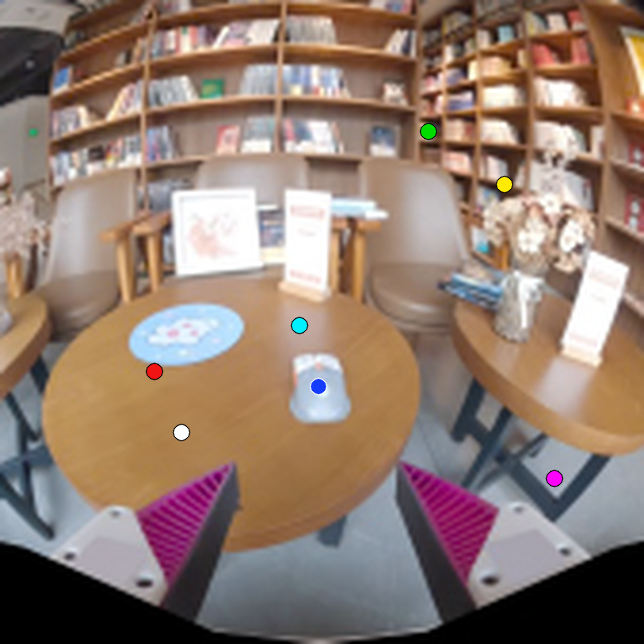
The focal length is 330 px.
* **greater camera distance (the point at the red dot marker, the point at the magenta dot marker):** the point at the magenta dot marker
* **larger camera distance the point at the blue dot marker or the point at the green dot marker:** the point at the green dot marker
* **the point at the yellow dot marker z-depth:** 2.339 meters
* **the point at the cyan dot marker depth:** 0.581 meters
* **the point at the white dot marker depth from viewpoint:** 0.350 meters
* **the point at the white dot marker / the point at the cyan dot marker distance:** 0.289 meters
